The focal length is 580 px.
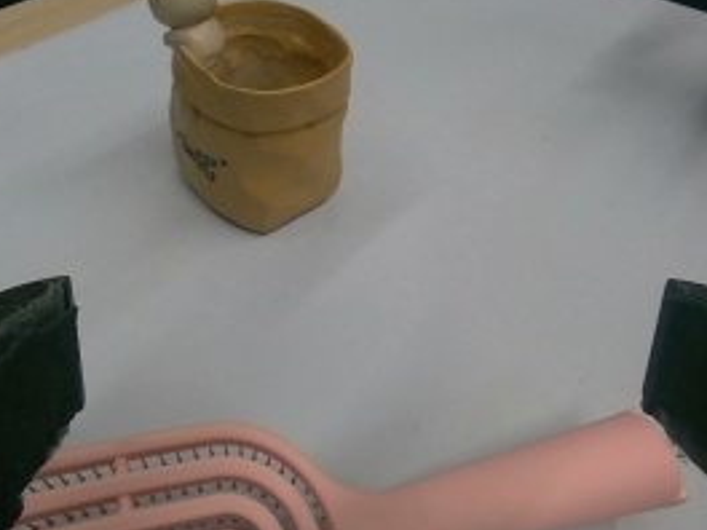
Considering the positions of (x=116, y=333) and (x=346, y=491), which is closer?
(x=346, y=491)

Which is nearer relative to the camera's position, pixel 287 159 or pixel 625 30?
pixel 287 159

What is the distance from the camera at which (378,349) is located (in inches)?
9.52

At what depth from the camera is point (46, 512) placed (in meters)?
0.151

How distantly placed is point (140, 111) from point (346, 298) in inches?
6.77

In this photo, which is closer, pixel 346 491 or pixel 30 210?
pixel 346 491

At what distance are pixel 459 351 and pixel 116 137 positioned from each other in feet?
0.695

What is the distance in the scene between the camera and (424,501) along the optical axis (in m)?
0.178

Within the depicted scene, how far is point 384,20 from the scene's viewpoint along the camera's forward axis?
1.395ft

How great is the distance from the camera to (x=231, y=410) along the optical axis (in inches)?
8.49

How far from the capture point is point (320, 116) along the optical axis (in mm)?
235

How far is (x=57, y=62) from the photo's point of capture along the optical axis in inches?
13.68

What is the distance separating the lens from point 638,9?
47.6 centimetres

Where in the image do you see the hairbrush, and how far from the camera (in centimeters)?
(279, 507), 17.0 centimeters

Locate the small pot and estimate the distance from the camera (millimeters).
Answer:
[263,119], 222 millimeters

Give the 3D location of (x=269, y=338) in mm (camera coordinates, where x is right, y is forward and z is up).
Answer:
(-35, 238, -30)

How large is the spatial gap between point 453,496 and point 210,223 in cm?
16.4

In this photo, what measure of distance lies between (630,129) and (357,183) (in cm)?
18.2

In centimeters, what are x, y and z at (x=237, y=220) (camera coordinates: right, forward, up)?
(-5.4, 26.6, 2.0)
